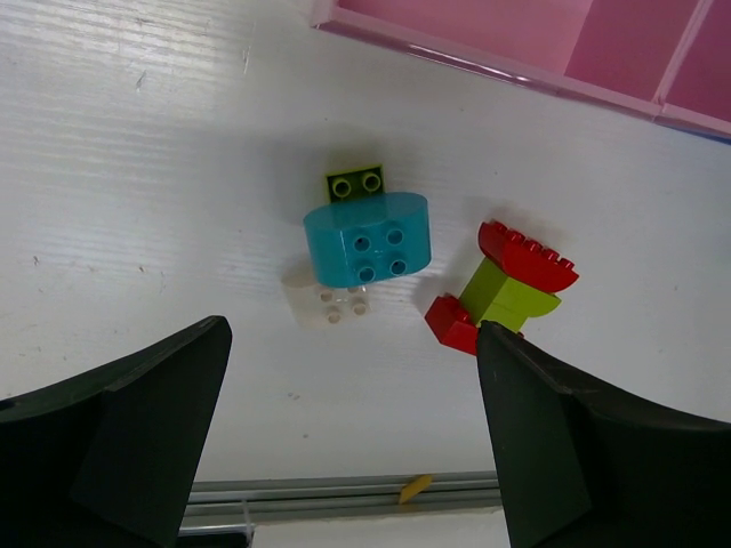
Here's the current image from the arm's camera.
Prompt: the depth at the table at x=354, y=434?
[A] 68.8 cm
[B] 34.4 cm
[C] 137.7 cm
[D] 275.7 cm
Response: B

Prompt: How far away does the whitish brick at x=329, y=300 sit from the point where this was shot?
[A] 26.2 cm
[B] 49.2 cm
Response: A

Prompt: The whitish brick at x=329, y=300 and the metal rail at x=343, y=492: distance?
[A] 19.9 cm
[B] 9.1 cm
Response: A

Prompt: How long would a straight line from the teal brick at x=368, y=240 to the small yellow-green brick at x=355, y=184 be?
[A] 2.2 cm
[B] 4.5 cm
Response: B

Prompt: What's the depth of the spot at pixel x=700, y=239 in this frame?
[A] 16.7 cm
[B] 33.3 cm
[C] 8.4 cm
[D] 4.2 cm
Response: B

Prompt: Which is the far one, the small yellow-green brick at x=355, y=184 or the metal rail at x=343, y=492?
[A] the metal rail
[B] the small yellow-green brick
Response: A

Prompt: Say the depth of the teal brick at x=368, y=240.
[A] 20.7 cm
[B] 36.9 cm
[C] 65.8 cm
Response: A

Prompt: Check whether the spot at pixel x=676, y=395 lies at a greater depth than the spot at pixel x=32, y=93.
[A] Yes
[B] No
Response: A

